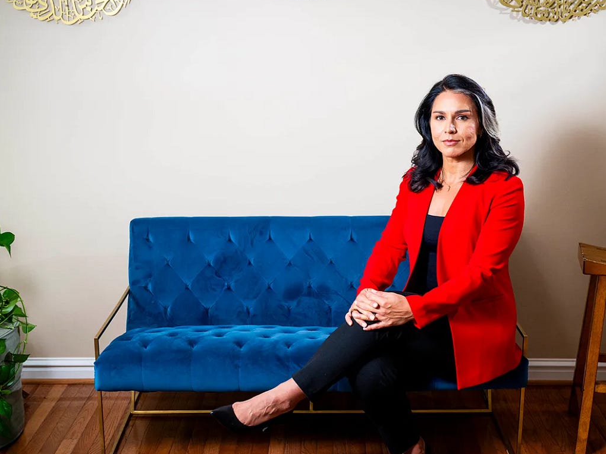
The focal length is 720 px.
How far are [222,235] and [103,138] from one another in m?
0.71

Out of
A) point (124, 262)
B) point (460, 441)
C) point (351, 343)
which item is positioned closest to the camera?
point (351, 343)

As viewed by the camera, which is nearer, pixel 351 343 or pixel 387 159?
pixel 351 343

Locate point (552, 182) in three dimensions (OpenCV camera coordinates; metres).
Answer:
(1.10, -0.20, 3.12)

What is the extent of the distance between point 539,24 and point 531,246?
970 mm

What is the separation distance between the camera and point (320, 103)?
122 inches

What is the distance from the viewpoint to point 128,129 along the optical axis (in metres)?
3.17

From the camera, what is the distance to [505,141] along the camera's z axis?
10.1 feet

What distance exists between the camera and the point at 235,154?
3.17 meters

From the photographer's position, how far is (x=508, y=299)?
96.8 inches

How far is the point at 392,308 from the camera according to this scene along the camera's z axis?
2.30m

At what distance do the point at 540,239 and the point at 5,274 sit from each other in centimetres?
243

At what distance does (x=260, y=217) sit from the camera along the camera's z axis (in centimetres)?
303

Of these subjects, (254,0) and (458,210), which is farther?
(254,0)

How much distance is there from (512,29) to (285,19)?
97 centimetres

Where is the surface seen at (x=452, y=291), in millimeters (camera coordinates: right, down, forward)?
(487, 210, 2318)

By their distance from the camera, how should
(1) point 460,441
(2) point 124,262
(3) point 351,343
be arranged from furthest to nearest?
1. (2) point 124,262
2. (1) point 460,441
3. (3) point 351,343

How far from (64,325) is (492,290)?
199 centimetres

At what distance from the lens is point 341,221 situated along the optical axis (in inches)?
117

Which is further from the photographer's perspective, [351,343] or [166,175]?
[166,175]

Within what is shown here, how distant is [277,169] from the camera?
318cm

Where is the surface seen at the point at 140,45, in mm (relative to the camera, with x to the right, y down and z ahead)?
(-696, -780, 3093)

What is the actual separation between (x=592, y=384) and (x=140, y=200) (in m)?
2.02
